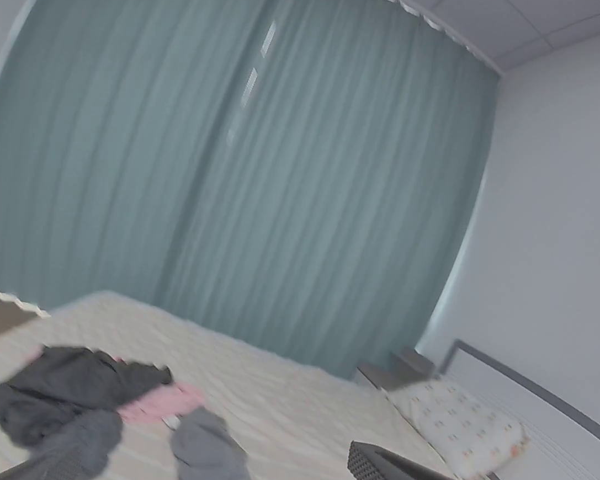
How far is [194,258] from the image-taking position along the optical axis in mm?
1553

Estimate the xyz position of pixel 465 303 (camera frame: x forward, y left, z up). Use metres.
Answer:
(1.790, -1.087, -0.350)

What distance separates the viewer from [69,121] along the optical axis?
4.299 ft

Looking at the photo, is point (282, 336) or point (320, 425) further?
point (282, 336)

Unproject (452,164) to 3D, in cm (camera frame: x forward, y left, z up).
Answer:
(195.7, -104.2, 53.6)

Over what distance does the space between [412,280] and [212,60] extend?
5.971 feet

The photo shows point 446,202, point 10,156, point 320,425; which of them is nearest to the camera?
point 320,425

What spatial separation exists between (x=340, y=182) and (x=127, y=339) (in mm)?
1422

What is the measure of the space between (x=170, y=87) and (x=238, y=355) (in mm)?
1507

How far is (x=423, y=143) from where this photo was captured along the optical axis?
188.9 centimetres

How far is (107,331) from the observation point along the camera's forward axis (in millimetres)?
830

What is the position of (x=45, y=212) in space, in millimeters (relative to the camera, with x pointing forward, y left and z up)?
(1276, 1452, 253)

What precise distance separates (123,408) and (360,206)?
1627mm

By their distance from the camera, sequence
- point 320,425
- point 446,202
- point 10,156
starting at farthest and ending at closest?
point 446,202 > point 10,156 > point 320,425

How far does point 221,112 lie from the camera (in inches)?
61.65

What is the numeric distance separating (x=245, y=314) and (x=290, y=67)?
1.491 metres

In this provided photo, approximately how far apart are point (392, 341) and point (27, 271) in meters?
2.477

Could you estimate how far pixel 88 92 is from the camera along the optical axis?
1.339 meters

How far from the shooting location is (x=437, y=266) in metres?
1.979

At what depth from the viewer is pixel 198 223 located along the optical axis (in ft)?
5.066

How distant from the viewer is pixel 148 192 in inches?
57.53
